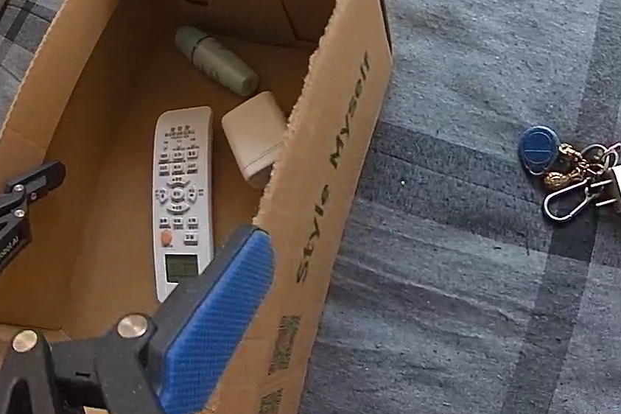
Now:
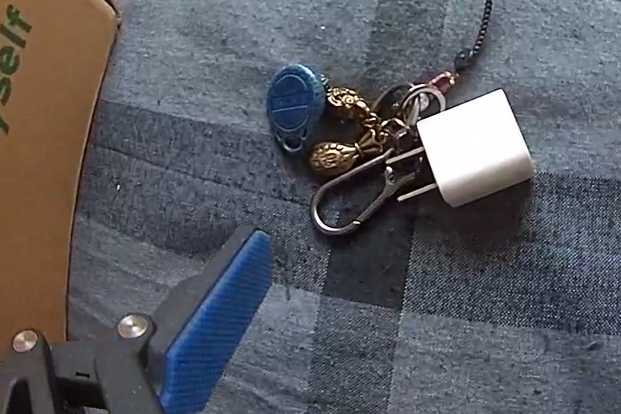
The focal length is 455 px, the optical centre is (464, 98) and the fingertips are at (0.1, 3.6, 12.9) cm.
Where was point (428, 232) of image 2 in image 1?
[604, 223]
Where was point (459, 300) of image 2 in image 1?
[618, 259]
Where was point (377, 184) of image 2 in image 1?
[579, 196]
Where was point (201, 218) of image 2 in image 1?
[476, 207]
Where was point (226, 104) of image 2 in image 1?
[490, 141]
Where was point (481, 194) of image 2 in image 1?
out of view
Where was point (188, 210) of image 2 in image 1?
[466, 202]
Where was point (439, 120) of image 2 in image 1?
out of view
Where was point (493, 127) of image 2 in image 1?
out of view
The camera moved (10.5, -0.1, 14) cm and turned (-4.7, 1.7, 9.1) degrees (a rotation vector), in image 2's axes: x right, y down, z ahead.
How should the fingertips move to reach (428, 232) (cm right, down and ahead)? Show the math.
Same point in image 1: (604, 223)
Lens distortion: too large to triangulate
Estimated depth ≈ 14.6 cm
Right of the camera ≈ -1.2 cm
Down from the camera ≈ 4.5 cm
From the fingertips = (right, down, depth) − fingertips = (-1.2, 4.5, 14.6) − (0.1, 3.6, 12.9) = (-1.3, 0.9, 1.7) cm
Would closing now pinch that exact spot? maybe
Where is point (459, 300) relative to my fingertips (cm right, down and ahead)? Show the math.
Same point in image 1: (618, 259)
Lens distortion: too large to triangulate
Estimated depth ≈ 13.7 cm
Right of the camera ≈ -0.2 cm
Down from the camera ≈ 6.6 cm
From the fingertips = (right, down, depth) − fingertips = (-0.2, 6.6, 13.7) − (0.1, 3.6, 12.9) = (-0.3, 3.0, 0.8) cm
Would closing now pinch that exact spot? no
